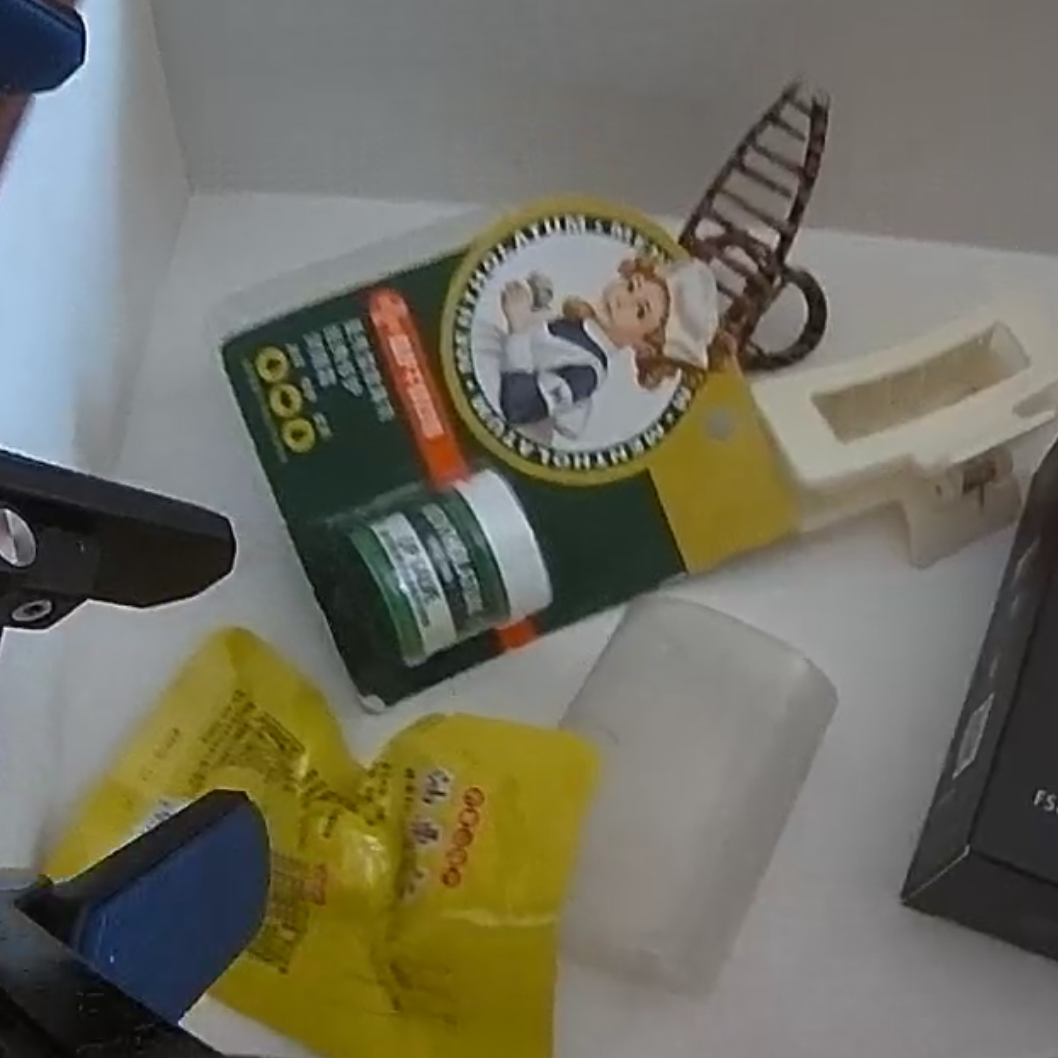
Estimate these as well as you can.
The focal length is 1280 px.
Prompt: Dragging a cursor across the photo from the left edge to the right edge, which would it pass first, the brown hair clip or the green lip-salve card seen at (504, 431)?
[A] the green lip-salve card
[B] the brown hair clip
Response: [A] the green lip-salve card

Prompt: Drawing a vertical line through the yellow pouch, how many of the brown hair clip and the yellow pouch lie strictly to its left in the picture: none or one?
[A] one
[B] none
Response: [B] none

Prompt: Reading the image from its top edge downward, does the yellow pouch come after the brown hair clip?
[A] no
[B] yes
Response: [B] yes

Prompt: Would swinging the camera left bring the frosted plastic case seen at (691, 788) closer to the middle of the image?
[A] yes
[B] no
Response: [B] no

